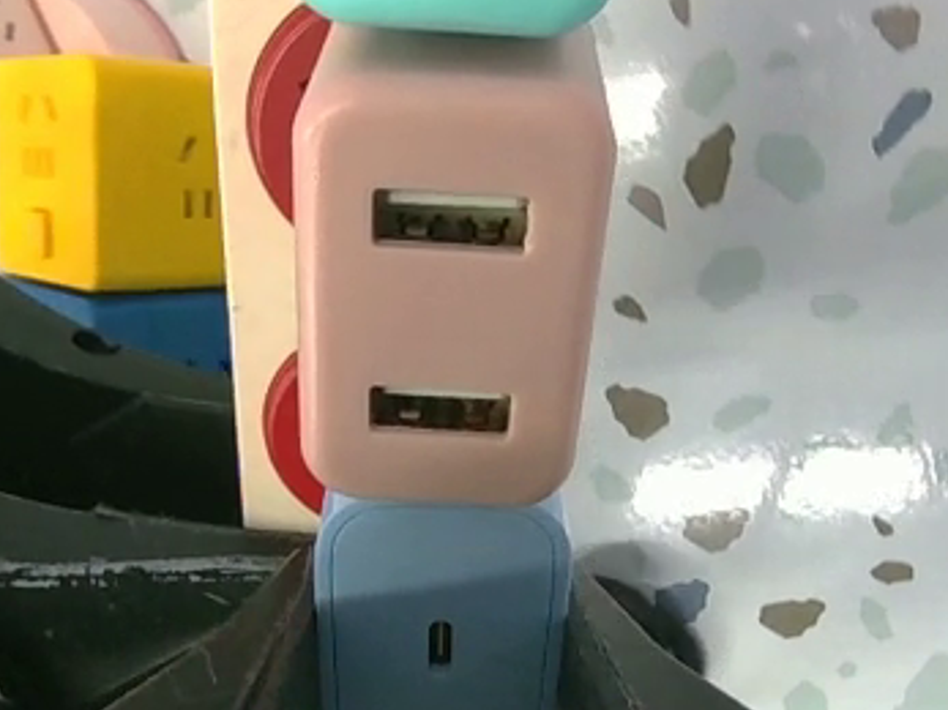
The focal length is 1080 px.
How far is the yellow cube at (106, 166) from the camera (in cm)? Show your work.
True size ≈ 5.7 cm
Edge pixels: (106, 58), (106, 290)
Apparent size = 290 − 58 = 232 px
Distance from the camera = focal length × true size / apparent size = 1080 × 5.7 / 232 = 26.5 cm
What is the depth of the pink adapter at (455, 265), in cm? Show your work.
True size ≈ 2.7 cm
Edge pixels: (300, 263), (600, 267)
Apparent size = √((600 − 300)² + (267 − 263)²) = 300 px
Distance from the camera = focal length × true size / apparent size = 1080 × 2.7 / 300 = 9.7 cm
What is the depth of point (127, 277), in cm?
27.6
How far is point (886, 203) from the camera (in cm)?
24.3
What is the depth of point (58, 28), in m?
0.364
